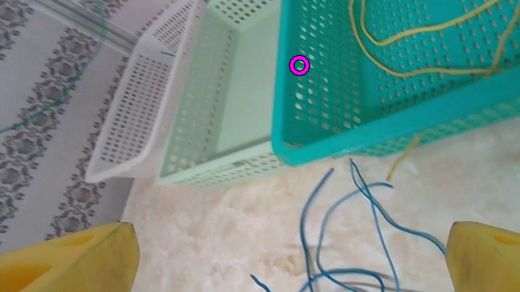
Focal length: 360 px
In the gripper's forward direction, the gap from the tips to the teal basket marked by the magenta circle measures 26cm.
